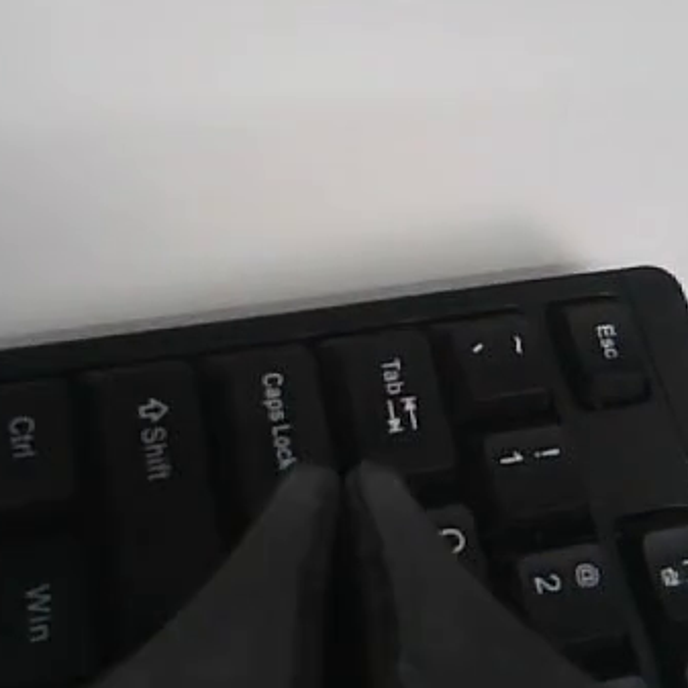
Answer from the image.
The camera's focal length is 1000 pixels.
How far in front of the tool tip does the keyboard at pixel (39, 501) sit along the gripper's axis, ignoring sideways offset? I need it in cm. About 2.5 centimeters.
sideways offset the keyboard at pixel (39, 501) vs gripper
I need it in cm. 4.2 centimeters to the left.
